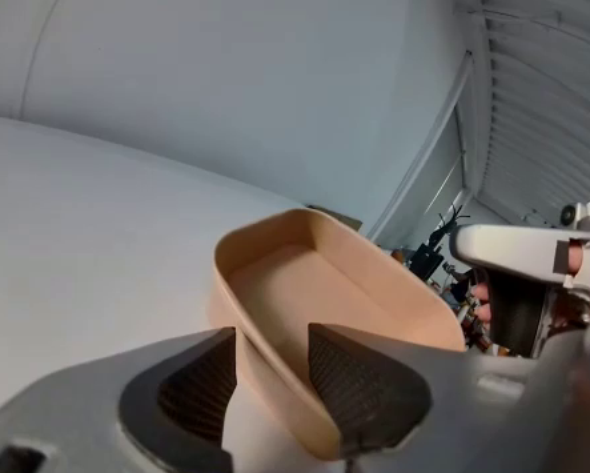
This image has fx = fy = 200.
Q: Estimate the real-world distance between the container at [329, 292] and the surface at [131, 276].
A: About 16.2 centimeters apart.
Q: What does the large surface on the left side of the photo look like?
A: It is a plain, smooth white surface with a pale wall behind it.
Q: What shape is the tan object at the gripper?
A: It is an open, shallow box shape, roughly rectangular with rounded corners.
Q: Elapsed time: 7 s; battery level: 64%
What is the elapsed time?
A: 7 s
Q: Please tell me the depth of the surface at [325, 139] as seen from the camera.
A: I'd estimate 78.7 centimeters.
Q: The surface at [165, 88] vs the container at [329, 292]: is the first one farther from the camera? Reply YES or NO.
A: YES.
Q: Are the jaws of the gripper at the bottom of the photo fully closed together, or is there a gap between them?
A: There is a gap between them.
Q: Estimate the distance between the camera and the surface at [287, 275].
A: Maybe 17.2 centimeters.
